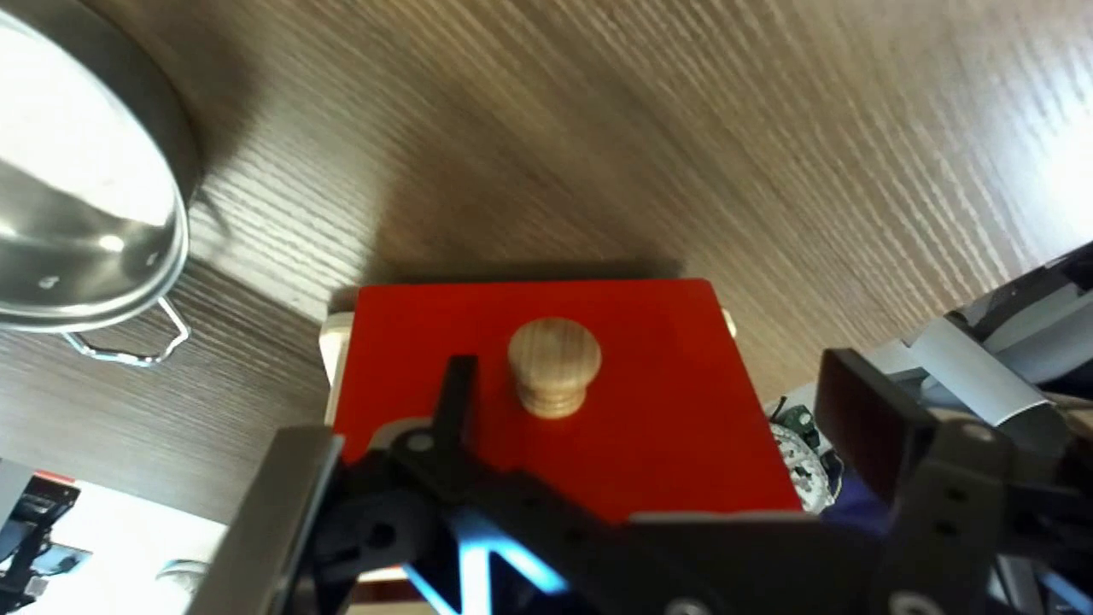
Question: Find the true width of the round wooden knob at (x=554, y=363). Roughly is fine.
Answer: 2 centimeters

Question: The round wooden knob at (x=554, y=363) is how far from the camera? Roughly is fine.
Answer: 16 centimeters

